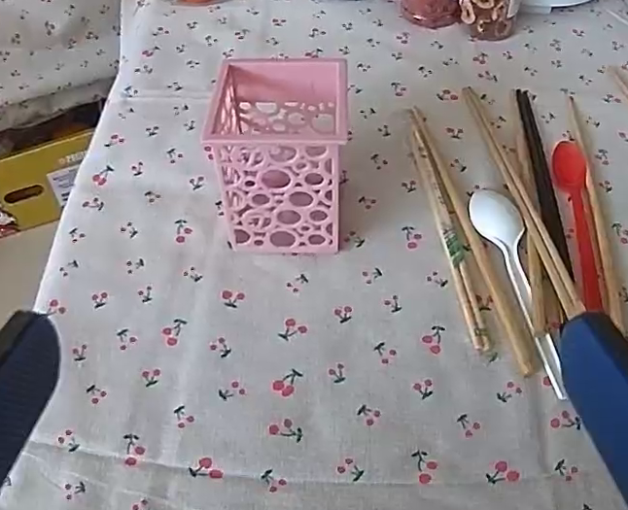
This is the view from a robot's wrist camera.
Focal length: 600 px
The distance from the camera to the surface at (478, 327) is 0.34 m.
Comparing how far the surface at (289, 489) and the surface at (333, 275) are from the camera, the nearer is the surface at (289, 489).
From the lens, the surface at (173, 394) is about 0.32 m away.
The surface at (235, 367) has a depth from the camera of 0.33 m.
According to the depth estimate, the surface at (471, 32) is 0.52 m from the camera.
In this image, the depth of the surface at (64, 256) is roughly 0.38 m.
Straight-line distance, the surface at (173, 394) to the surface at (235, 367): 0.04 m.
